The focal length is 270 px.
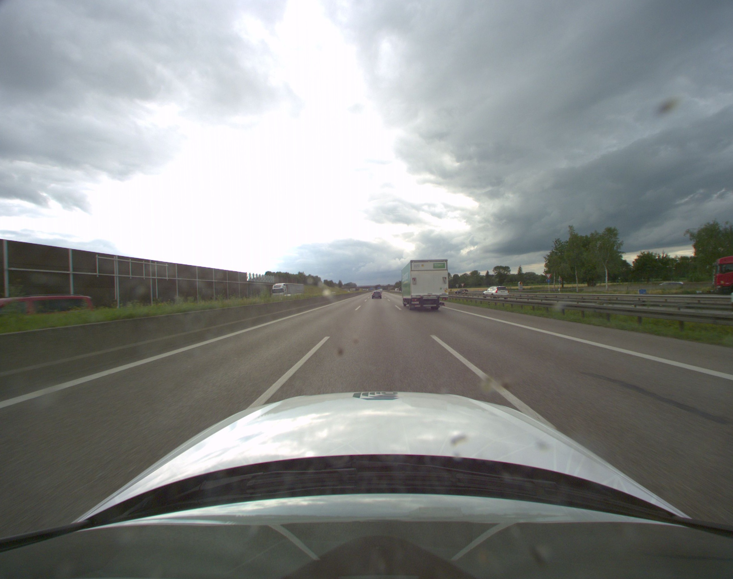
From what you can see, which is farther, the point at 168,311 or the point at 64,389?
the point at 168,311

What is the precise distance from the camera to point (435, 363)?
5614 millimetres

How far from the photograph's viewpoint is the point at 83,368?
5.51 meters

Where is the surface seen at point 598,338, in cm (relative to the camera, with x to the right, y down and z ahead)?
(649, 143, 784)

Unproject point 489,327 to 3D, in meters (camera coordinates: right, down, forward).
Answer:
(4.51, 1.49, 10.54)

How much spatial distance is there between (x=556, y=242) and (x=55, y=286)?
288 feet

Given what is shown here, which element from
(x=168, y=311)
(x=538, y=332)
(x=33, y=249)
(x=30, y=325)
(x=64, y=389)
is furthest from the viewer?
(x=33, y=249)

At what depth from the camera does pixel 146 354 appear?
22.8 feet

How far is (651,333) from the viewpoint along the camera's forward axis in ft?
28.0

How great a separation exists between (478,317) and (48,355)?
14.6 metres

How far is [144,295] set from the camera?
123ft

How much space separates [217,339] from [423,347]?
21.6 feet

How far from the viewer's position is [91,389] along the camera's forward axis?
4431 millimetres

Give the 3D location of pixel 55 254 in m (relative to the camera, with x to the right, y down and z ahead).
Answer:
(-31.60, -3.26, 27.44)

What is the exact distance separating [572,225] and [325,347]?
5250 cm

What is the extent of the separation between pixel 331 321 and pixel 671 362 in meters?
11.3

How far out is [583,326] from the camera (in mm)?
10310

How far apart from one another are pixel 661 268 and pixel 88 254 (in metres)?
92.3

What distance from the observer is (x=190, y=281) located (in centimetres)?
4702

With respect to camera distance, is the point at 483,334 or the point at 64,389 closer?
the point at 64,389

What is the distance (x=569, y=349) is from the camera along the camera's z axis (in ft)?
21.7

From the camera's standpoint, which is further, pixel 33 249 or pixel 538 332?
pixel 33 249

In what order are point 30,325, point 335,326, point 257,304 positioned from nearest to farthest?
point 30,325
point 335,326
point 257,304
